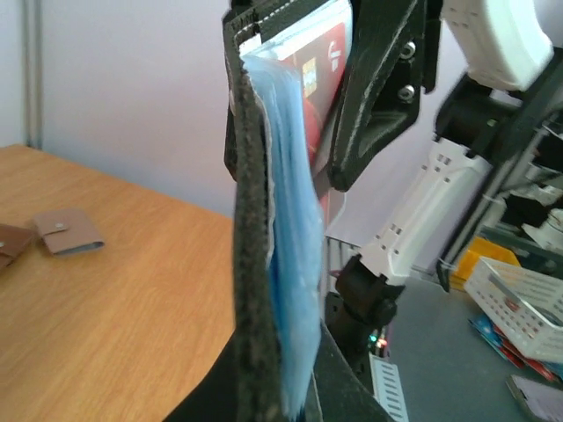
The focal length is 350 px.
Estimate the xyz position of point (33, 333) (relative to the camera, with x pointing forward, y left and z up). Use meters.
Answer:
(0.407, 0.293, -0.150)

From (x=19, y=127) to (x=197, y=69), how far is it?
43.5 cm

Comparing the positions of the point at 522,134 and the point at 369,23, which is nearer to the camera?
the point at 369,23

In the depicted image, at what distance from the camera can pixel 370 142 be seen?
143 mm

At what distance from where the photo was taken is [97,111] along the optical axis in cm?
76.0

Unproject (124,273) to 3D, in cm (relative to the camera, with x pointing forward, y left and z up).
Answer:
(53.3, 24.0, -10.2)

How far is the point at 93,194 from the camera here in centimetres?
69.3

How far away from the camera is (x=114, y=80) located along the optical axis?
72.7 centimetres

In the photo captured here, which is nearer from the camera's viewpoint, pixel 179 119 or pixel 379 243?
pixel 379 243

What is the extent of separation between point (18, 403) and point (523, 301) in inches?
29.21

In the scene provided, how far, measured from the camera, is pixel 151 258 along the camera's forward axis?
584 millimetres

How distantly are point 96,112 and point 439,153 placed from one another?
0.709m

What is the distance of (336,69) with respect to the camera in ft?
0.418

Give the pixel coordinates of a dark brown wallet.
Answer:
[9, 243]

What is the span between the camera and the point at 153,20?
2.199 ft

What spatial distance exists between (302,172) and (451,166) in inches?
15.01

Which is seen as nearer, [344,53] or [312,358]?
[312,358]

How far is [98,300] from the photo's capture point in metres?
0.476

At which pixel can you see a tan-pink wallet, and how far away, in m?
(69,232), 0.549 m
